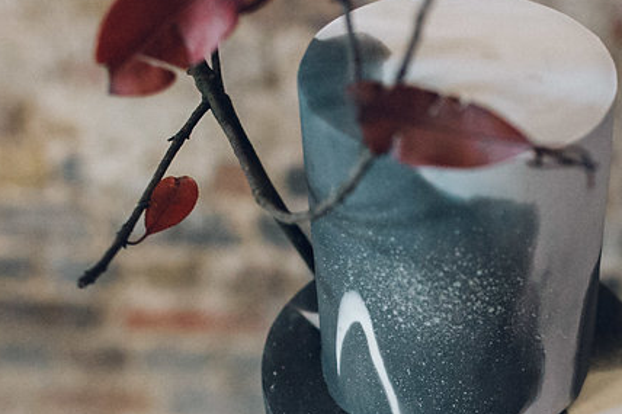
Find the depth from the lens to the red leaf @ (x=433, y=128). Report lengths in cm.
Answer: Roughly 51.2 cm from the viewpoint.
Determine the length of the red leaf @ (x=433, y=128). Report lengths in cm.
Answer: Maybe 5.8 cm.
